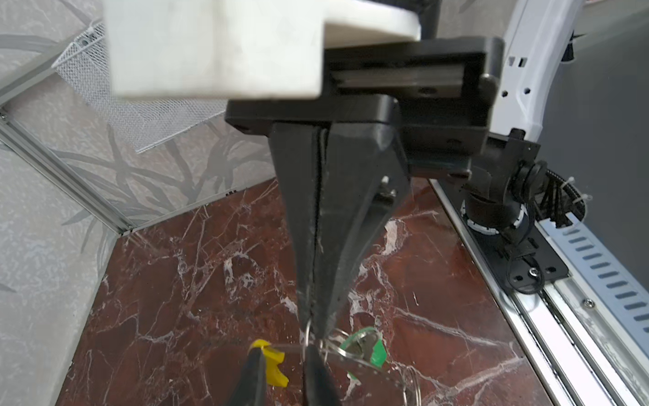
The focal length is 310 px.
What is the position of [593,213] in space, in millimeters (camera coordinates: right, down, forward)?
(330, 10, 433)

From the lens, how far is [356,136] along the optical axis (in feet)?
0.343

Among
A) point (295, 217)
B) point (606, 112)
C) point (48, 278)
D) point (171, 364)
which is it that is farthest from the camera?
point (48, 278)

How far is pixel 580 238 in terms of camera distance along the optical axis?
41.9 centimetres

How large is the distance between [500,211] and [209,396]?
1.474 ft

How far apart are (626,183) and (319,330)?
503mm

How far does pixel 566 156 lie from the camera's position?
490 millimetres

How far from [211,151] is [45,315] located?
0.447m

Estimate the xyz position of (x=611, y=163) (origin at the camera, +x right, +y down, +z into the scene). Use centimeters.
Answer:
(37.8, -5.1, 46.5)

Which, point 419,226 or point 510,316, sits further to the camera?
point 419,226

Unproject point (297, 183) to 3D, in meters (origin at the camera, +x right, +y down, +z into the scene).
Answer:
(-0.011, -0.007, 0.116)

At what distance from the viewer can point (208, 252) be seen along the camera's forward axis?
593mm

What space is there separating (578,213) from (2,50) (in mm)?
922

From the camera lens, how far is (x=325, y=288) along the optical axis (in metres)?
0.119

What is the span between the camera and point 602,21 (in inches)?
23.72

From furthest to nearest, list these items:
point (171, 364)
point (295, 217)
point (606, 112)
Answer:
point (606, 112), point (171, 364), point (295, 217)

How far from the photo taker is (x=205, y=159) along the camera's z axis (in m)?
0.698

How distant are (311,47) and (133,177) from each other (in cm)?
78.9

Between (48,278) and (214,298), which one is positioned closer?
(214,298)

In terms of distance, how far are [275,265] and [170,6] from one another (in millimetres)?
507

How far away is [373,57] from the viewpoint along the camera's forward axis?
107 millimetres

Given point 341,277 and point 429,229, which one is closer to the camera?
point 341,277

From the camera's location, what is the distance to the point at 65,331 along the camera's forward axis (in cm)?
56.7
